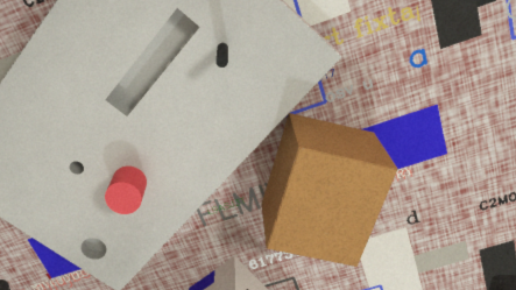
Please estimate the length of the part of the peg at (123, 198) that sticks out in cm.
2.3
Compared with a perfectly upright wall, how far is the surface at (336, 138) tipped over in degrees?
0
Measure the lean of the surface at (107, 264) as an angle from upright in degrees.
90
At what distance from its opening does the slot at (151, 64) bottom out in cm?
1.6
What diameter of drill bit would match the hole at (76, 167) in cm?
0.9
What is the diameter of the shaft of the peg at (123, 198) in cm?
2.2
